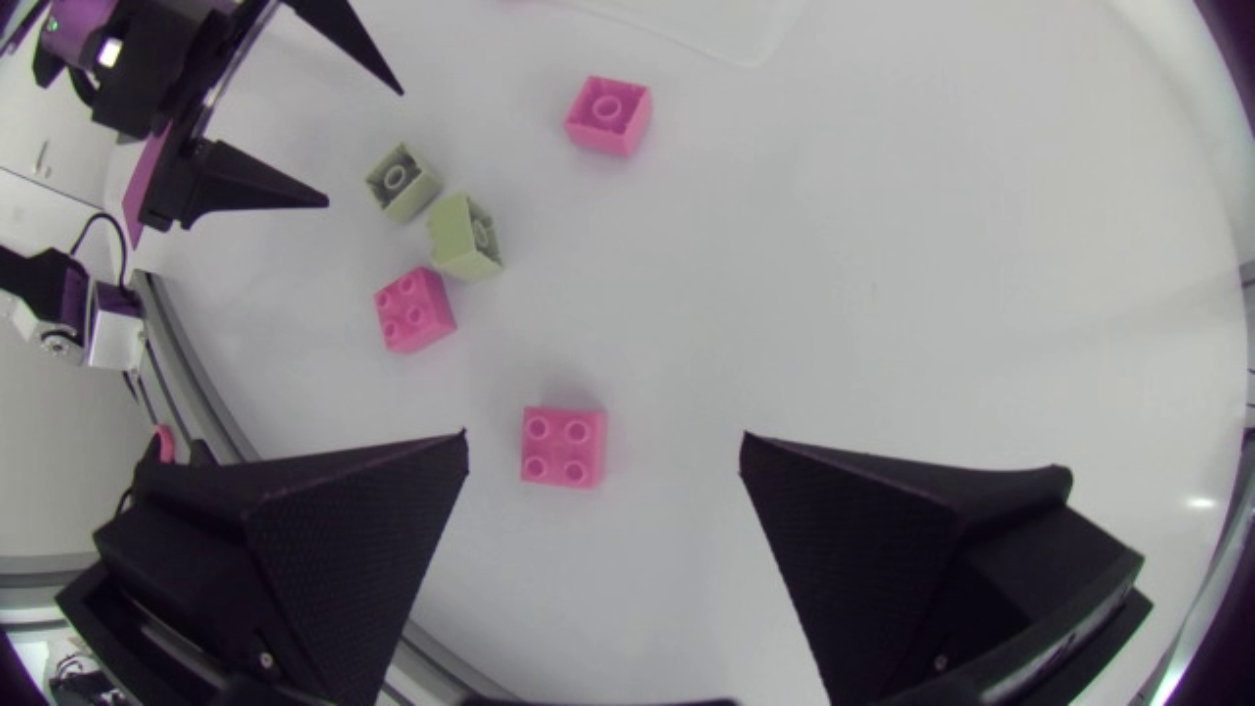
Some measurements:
<question>After applying np.flipud to the image, which would appear lower, the pink brick at column 563, row 432 or the pale green plastic duplo brick at column 402, row 179?</question>
<answer>the pale green plastic duplo brick</answer>
<question>If the pale green plastic duplo brick at column 402, row 179 must leave the photo by the nearest side, which way does it travel, left or right?</question>
<answer>left</answer>
<question>If the photo is revealed on screen with a downward wipe, which of the pink brick at column 563, row 432 or the pale green plastic duplo brick at column 402, row 179 shows up first?</question>
<answer>the pale green plastic duplo brick</answer>
<question>Suppose a fan blew on the pale green plastic duplo brick at column 402, row 179 from the side that faces away from the centre of the picture. Which way would it get pushed, left or right?</question>
<answer>right</answer>
